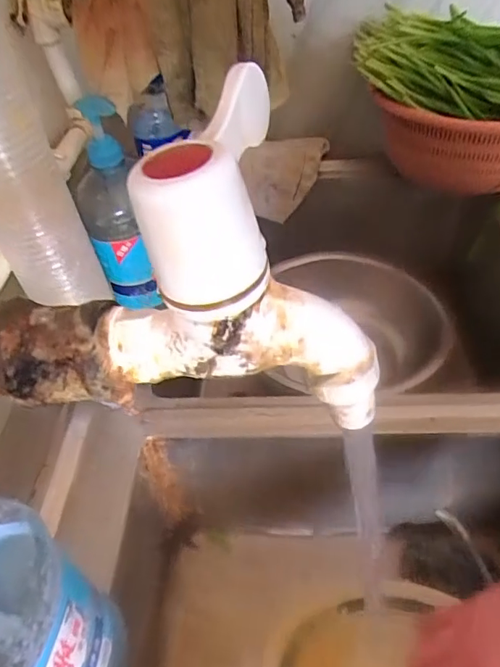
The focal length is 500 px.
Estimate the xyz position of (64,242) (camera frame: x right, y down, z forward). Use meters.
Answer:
(-0.154, -0.075, 0.417)

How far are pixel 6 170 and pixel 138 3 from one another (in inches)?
12.30

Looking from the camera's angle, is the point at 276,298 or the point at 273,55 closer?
the point at 276,298

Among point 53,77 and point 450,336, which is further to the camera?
point 450,336

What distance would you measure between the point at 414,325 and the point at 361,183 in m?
0.29

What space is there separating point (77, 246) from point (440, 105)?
0.58 m

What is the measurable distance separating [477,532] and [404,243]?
1.881ft

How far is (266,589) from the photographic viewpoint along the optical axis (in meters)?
0.61

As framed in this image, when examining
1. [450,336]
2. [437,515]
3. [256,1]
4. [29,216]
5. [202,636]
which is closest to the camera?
[29,216]

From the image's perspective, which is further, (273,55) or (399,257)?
(399,257)

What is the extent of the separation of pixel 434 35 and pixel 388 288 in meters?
0.40

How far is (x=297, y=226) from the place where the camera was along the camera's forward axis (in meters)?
1.00

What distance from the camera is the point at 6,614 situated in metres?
0.25

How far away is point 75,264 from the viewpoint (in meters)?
0.43

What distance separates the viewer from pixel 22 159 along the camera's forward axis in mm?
367

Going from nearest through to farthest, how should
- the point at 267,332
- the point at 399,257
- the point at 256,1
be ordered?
the point at 267,332 < the point at 256,1 < the point at 399,257

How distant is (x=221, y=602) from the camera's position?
0.61 metres

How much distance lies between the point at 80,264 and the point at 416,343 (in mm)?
590

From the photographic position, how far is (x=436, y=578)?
0.61 metres

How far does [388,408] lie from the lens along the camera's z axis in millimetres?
555

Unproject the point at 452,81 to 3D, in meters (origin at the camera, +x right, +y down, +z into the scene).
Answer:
(0.295, -0.367, 0.735)

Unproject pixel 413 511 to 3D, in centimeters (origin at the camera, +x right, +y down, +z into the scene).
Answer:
(21.9, 23.8, 67.5)

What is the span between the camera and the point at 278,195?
0.93 meters
